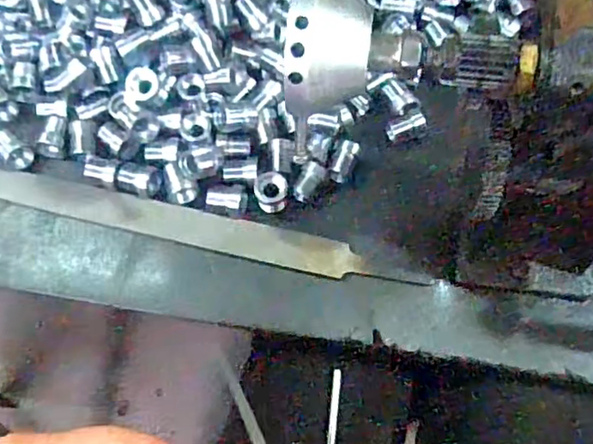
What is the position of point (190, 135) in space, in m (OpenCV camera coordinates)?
(-0.069, -0.057, 0.384)

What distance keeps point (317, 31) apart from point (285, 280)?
7.31 inches

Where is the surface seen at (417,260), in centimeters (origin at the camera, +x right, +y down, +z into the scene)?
(7.6, 2.4, 36.4)

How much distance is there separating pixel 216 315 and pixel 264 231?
0.199 ft

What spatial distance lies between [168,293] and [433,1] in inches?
10.82

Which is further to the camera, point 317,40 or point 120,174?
point 120,174

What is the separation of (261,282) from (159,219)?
78mm

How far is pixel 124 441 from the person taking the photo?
0.819ft

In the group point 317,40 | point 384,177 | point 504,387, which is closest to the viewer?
point 317,40

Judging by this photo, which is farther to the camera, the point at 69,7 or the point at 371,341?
the point at 69,7

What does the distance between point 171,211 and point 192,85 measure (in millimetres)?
89

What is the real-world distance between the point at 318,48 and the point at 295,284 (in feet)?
0.593

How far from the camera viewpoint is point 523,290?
355 mm

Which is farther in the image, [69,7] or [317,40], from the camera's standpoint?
[69,7]

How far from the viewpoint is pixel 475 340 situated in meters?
0.353

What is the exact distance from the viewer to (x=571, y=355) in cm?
34.9

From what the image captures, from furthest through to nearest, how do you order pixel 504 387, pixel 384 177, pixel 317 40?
pixel 384 177 > pixel 504 387 > pixel 317 40

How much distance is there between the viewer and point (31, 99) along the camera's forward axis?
16.11 inches

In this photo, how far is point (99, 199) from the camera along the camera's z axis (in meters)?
0.381

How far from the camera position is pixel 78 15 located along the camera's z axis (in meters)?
0.408

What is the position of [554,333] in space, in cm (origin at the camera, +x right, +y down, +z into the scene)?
(15.7, 6.7, 35.2)

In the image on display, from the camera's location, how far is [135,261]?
376mm

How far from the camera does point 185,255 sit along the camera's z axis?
0.375m
